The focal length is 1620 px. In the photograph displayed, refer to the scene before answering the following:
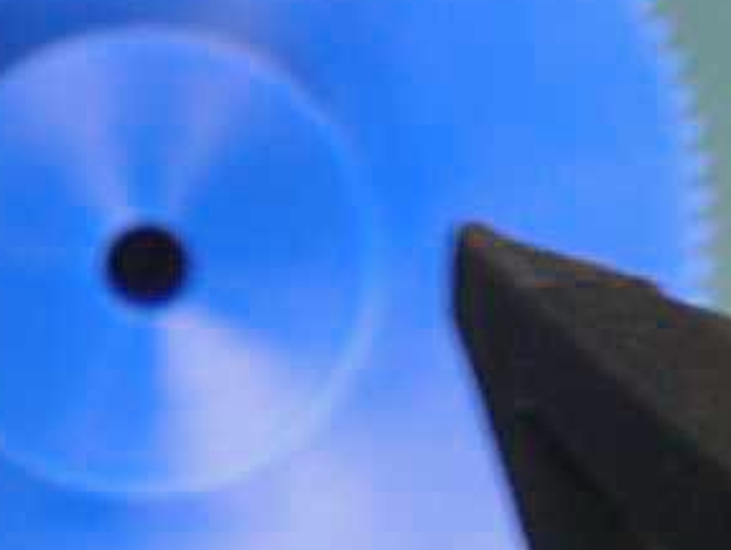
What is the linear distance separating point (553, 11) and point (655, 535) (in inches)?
5.47

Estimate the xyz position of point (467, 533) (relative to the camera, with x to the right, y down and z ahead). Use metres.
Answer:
(0.015, 0.038, 0.246)

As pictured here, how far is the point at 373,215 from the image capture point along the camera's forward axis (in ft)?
0.784

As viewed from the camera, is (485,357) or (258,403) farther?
(258,403)

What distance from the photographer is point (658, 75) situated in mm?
243

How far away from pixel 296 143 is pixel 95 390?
4.6 cm

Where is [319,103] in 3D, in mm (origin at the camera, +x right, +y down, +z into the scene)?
(-7, -25, 237)

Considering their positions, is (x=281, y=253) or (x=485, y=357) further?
(x=281, y=253)

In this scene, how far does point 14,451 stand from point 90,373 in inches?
0.62

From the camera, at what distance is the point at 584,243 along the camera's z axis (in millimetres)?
245

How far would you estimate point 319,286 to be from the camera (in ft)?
0.774

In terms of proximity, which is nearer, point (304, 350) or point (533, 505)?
point (533, 505)

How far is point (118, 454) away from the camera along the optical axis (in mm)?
233

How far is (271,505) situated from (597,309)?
0.119 m

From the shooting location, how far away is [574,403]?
5.07 inches

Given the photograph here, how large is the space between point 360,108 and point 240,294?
33 millimetres

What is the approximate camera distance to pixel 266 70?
0.762 feet

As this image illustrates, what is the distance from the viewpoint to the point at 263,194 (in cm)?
23.3

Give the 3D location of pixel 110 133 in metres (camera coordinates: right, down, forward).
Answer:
(-0.036, -0.020, 0.229)

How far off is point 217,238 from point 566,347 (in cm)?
11.1

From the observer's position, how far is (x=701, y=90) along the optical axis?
0.246m
